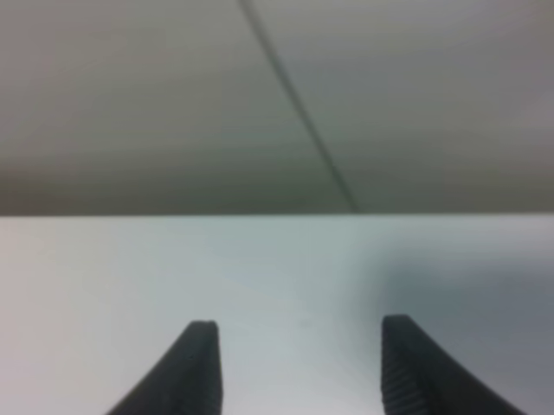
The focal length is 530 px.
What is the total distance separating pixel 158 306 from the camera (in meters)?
0.24

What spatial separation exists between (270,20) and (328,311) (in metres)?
0.15

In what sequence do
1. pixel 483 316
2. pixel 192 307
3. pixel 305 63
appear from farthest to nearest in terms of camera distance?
1. pixel 305 63
2. pixel 192 307
3. pixel 483 316

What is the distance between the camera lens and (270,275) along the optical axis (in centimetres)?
22.6

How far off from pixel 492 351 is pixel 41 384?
0.20m

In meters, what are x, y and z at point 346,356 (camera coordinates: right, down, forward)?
(0.027, 0.058, 0.208)

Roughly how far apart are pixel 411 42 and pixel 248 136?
13.4cm

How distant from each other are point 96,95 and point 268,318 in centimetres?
21.2

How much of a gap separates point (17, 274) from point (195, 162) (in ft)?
0.55

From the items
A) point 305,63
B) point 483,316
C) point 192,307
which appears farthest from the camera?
point 305,63

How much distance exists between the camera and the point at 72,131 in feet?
1.29

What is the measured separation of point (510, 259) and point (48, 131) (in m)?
0.34

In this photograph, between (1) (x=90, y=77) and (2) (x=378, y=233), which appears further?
(1) (x=90, y=77)

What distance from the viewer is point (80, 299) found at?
25.1 centimetres

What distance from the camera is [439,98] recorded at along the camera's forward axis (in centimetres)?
30.0

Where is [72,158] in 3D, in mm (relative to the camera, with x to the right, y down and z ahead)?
(-166, -40, 427)

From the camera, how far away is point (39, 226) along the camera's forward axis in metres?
0.27

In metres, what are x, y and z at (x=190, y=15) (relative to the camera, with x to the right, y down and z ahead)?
(-0.048, -0.104, 0.285)

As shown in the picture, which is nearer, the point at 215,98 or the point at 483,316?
the point at 483,316

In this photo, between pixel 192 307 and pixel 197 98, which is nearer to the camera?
pixel 192 307

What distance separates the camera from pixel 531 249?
0.645 feet

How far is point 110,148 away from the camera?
40.4cm

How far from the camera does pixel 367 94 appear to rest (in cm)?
30.7
